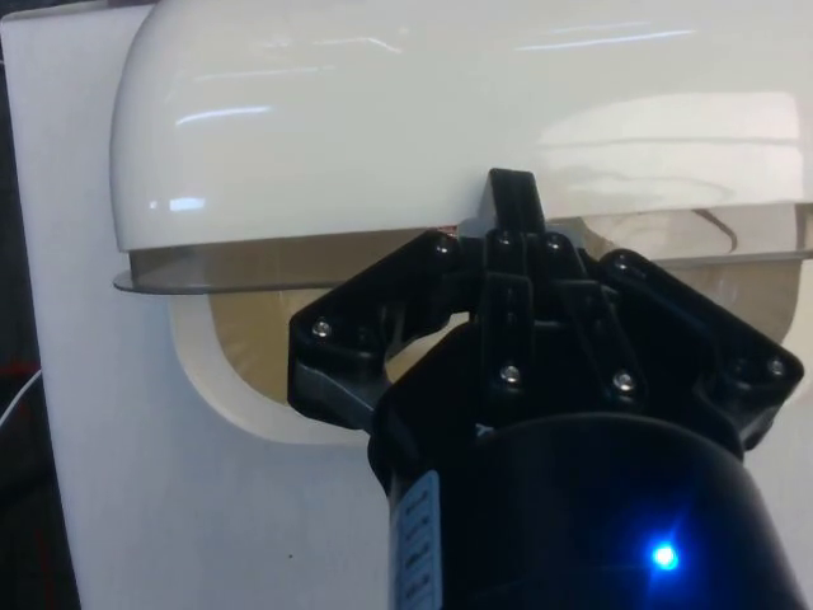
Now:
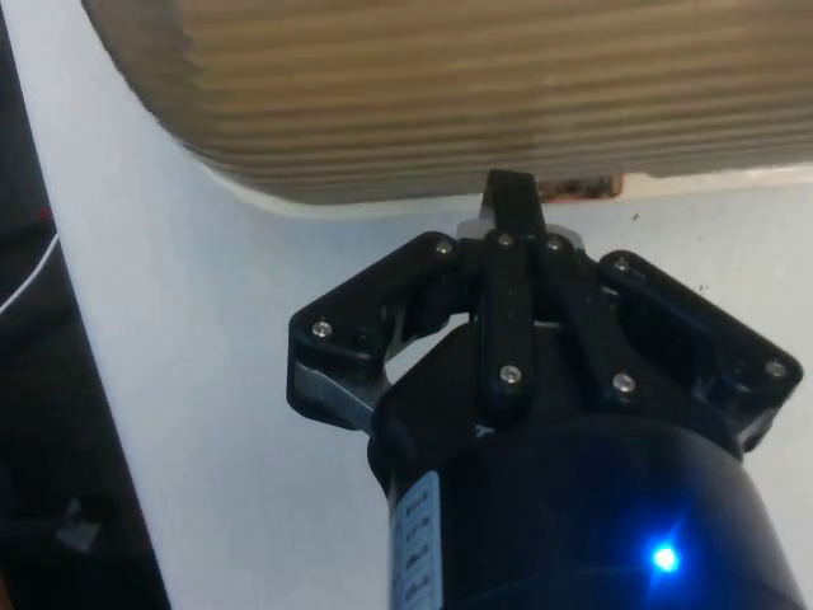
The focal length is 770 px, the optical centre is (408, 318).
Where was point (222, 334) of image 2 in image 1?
[192, 521]
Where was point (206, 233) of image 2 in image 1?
[187, 431]
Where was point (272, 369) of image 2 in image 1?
[235, 554]
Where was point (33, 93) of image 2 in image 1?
[46, 307]
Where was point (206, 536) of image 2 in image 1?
out of view
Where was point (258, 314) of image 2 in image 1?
[227, 504]
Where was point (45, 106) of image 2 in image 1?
[55, 318]
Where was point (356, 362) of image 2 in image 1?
moved
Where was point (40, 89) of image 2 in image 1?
[53, 304]
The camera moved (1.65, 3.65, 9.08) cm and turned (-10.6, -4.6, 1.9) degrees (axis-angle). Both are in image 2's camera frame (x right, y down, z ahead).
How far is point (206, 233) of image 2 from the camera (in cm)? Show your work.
Match in image 1: (187, 431)
Lens distortion: small
With the camera's turn undone = (187, 431) rotated by (10.6, 4.6, -1.9) degrees = (256, 293)
Parallax in y = 293 - 233 = 60 px
Pixels from centre = 293 - 318 = -25 px
Depth = (focal length * move down - pixels from centre * move ahead) / parallax = (770 * 3.65 - (-25) * 9.08) / 60 = (2810.5 - (-227)) / 60 = 3037.5 / 60 = 50.6 cm
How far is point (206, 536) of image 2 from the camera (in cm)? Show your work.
Match in image 1: out of view, so can't triangulate
Depth ~ 61.7 cm
